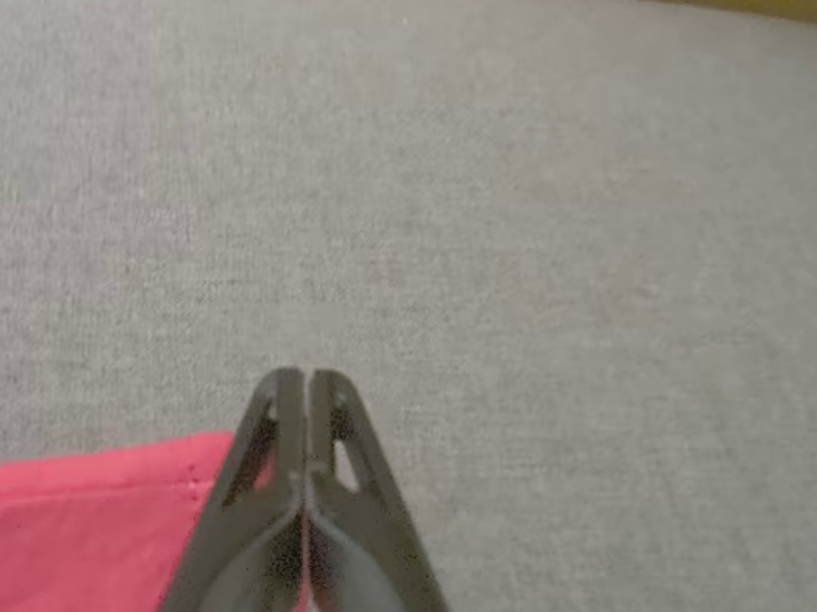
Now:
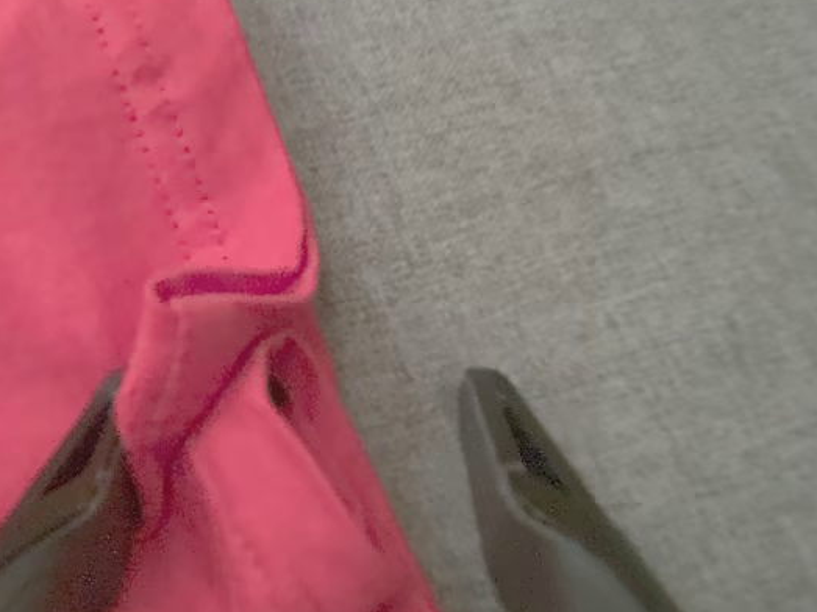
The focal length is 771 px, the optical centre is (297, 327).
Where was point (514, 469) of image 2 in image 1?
on the gripper
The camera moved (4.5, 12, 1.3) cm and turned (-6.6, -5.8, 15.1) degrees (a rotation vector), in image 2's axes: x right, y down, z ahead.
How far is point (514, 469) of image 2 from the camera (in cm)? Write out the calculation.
Match in image 1: it moves with the camera, so can't triangulate
Depth by eye ≈ 8.6 cm
